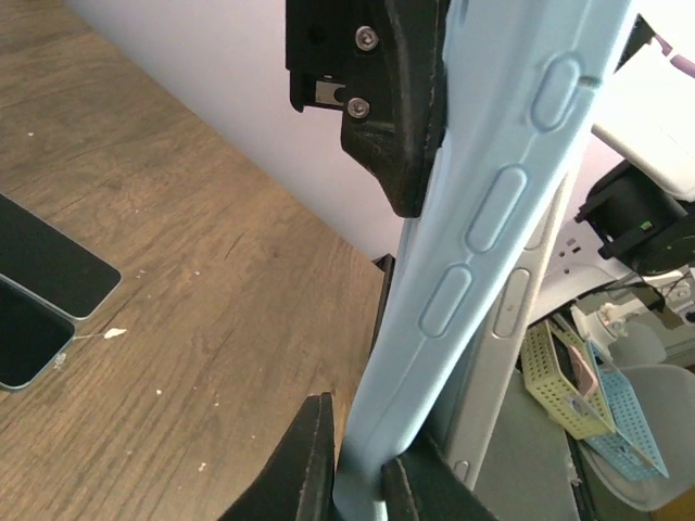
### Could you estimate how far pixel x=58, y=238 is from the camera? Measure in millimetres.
403 millimetres

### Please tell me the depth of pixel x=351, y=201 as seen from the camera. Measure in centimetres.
80.4 centimetres

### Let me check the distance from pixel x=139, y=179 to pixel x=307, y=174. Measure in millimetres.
321 millimetres

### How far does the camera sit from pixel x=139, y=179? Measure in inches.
20.8 inches

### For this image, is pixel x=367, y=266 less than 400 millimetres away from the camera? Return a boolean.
False

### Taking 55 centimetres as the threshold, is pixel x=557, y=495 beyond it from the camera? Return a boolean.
True

